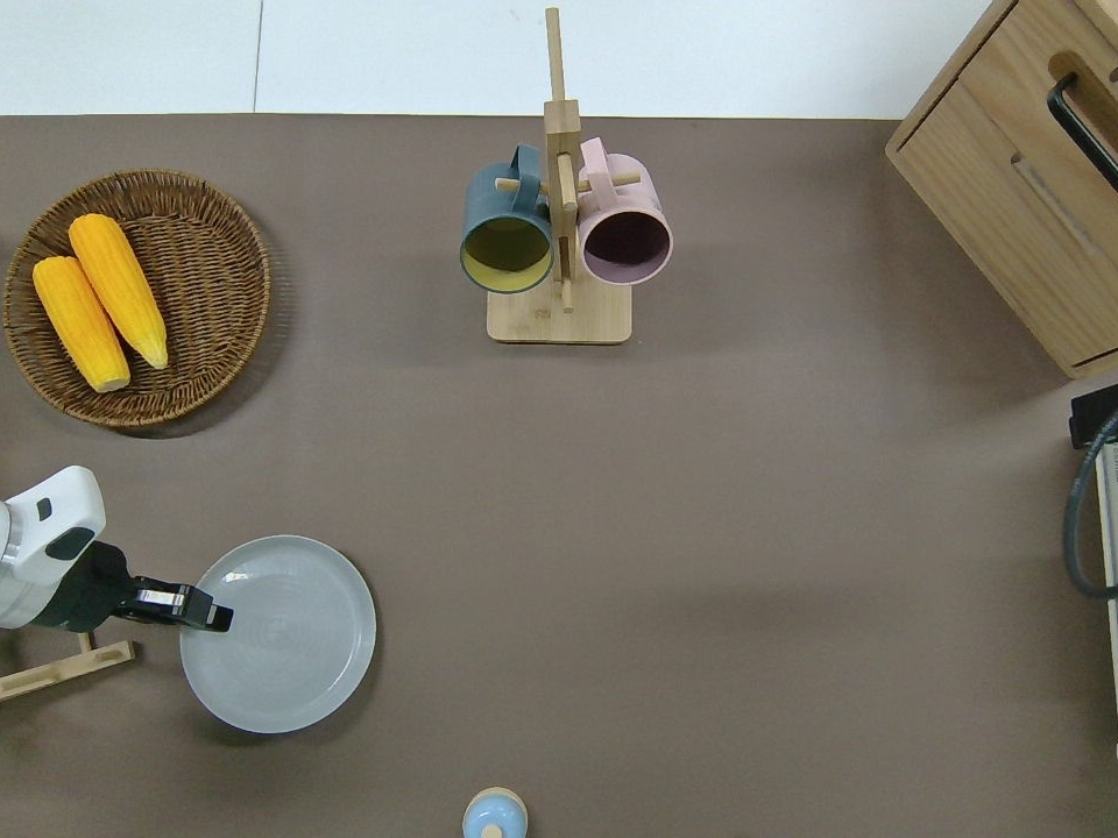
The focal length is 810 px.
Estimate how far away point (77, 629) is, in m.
0.648
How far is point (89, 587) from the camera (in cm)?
63.6
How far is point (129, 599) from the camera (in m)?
0.663
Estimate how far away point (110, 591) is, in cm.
65.0
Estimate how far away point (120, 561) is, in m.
0.666
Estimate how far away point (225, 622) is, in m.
0.761
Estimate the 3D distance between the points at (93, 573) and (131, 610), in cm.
5.9
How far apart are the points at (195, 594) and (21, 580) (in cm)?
13.5
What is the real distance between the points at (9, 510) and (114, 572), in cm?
9.1
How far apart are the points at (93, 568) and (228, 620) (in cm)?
15.4
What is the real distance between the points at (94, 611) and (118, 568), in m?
0.037
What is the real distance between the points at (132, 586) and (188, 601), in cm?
4.4
